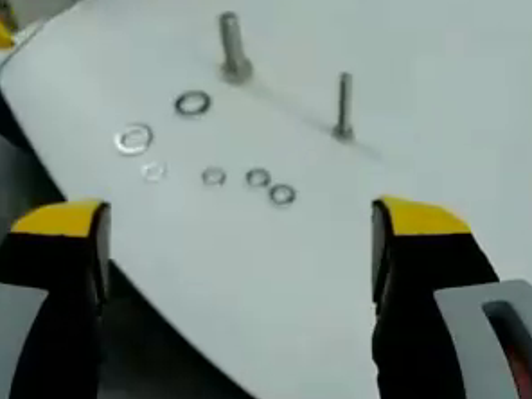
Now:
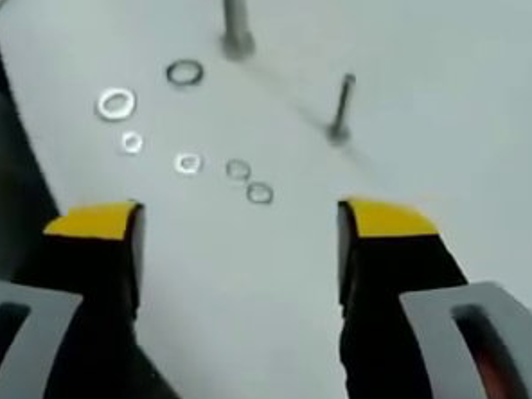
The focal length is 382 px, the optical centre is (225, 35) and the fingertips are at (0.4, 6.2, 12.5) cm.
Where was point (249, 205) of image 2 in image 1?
[273, 208]
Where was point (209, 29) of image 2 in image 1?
[209, 60]
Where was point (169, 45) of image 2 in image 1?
[173, 80]
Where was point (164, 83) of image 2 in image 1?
[174, 114]
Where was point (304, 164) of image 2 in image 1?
[318, 163]
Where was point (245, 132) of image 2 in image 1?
[258, 145]
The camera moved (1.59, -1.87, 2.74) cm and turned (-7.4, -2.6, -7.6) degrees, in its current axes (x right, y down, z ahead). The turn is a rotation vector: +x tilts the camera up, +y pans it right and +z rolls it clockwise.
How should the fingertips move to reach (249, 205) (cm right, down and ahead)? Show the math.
Same point in image 1: (273, 208)
Lens distortion: noticeable, but triangulation still works here
Corrected for the turn = (273, 208) rotated by (7.4, 2.6, 7.6) degrees = (269, 158)
Disparity in y = 158 - 205 = -47 px
Pixels from centre = 158 - 35 = 123 px
Depth = (focal length · move down - pixels from centre · move ahead) / disparity = (382 · (-1.87) - 123 · 2.74) / (-47) = (-714.34 - 337.02) / (-47) = -1051.36 / (-47) = 22.4 cm
Right of the camera ≈ 1.5 cm
Down from the camera ≈ 10.7 cm
From the fingertips = (right, down, depth) - fingertips = (1.5, 10.7, 22.4) - (0.4, 6.2, 12.5) = (1.1, 4.5, 9.9) cm
Would the fingertips close on that exact spot? no
